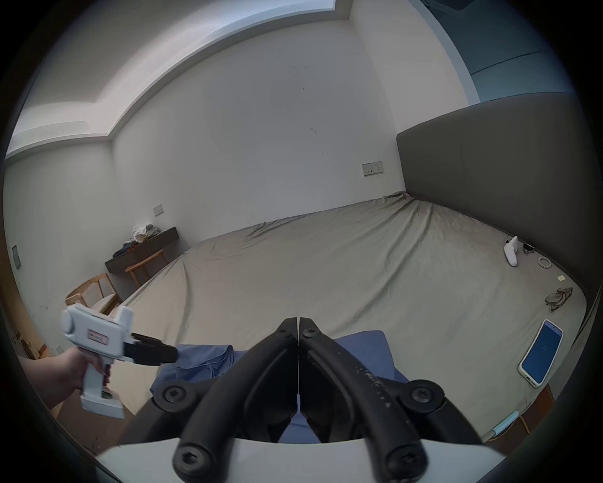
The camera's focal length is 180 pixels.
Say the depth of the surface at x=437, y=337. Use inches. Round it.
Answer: roughly 9 in
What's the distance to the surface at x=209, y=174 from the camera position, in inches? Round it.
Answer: roughly 56 in
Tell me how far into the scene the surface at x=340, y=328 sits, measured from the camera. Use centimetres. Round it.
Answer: roughly 35 cm
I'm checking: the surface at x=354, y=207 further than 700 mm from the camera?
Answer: yes
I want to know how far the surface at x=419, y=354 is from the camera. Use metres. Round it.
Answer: roughly 0.23 m
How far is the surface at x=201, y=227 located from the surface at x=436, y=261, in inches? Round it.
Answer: roughly 73 in
